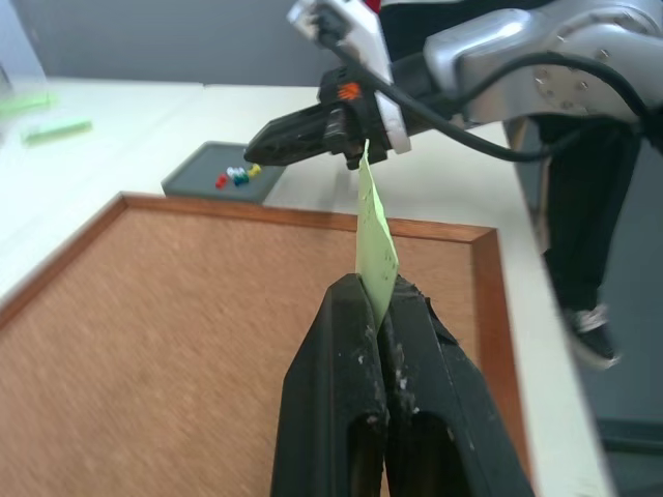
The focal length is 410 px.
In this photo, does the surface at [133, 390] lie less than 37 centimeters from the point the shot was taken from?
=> Yep
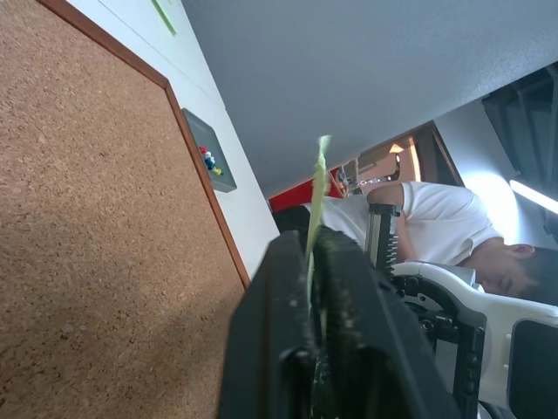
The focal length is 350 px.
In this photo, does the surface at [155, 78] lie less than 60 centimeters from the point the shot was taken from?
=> Yep
